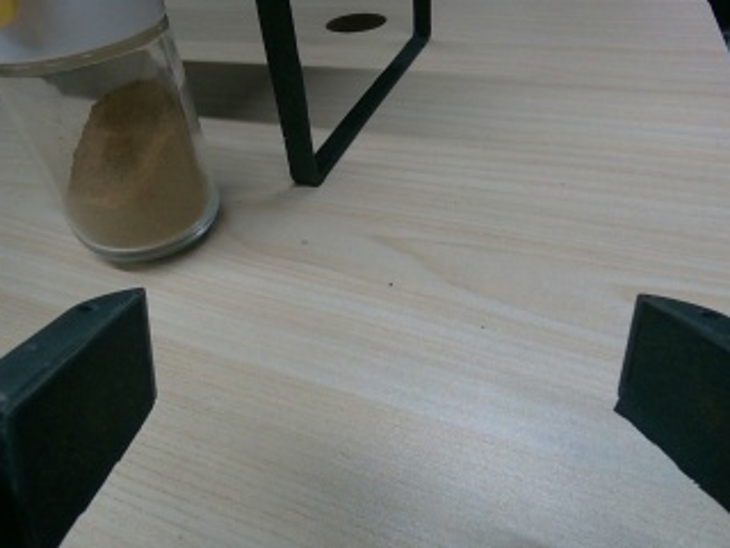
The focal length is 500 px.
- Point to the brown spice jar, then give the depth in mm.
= (126, 160), 169 mm
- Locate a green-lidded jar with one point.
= Can't see any green-lidded jar.
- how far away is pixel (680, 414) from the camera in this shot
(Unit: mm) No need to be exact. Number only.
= 79
